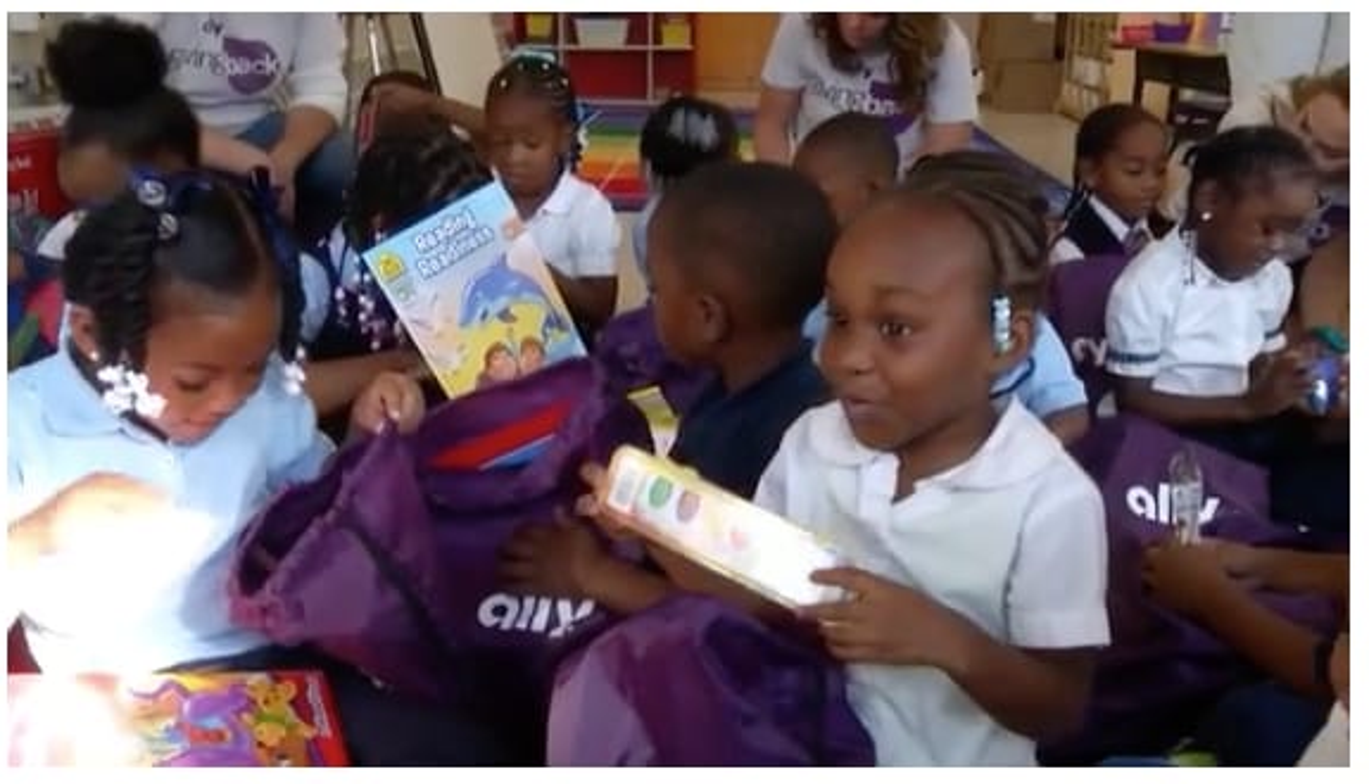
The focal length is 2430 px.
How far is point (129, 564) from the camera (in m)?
1.959
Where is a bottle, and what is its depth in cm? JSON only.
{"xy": [1187, 495], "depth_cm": 212.9}
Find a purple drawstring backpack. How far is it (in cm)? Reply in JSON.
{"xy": [440, 545], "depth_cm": 197.1}
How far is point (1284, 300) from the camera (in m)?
2.689
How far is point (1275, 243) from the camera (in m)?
2.670
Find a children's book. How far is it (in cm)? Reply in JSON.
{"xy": [174, 721], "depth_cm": 189.2}
